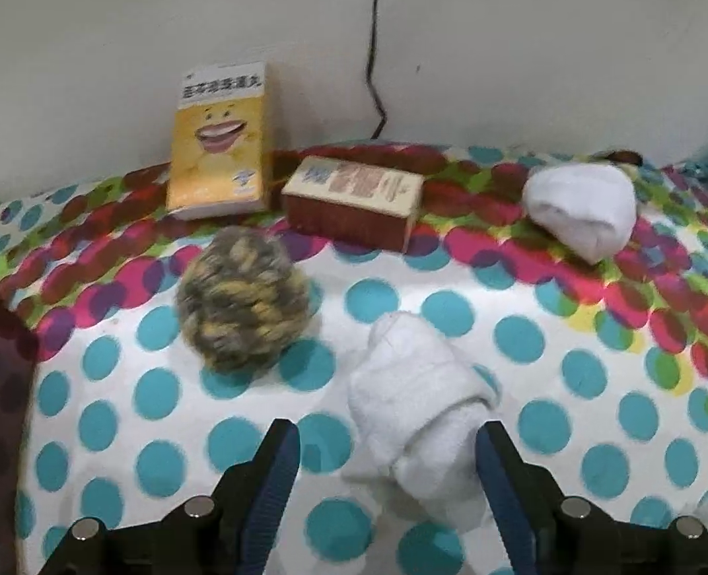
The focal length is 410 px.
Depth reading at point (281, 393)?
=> 6.2 inches
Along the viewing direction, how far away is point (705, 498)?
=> 4.4 inches
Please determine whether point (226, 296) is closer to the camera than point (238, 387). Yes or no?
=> yes
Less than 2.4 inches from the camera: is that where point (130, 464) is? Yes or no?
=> no
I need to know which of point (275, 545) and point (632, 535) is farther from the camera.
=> point (275, 545)
